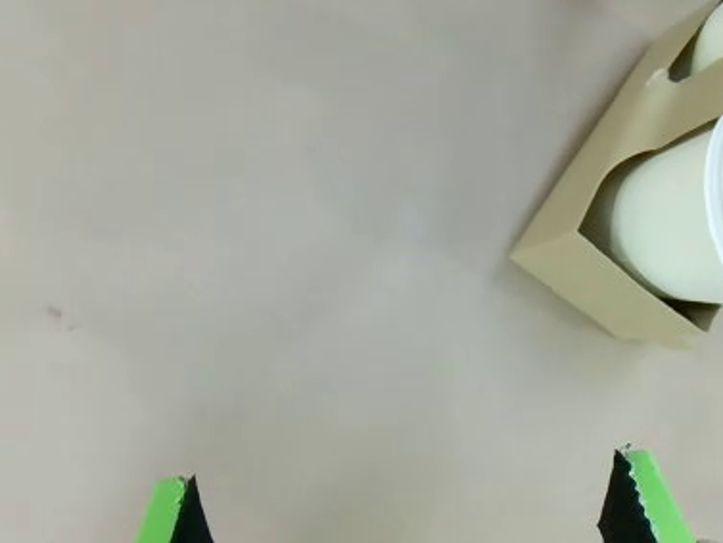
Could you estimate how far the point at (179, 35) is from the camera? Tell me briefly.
37.2 cm from the camera.

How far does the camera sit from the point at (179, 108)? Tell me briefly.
It's about 36.7 cm away.

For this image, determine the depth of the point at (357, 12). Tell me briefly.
I'd estimate 38.5 cm.

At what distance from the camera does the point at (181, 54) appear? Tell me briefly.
Roughly 37.1 cm.

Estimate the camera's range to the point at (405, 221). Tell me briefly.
Looks like 37.4 cm.

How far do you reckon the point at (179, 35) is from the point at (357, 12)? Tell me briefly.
10.3 cm or so.

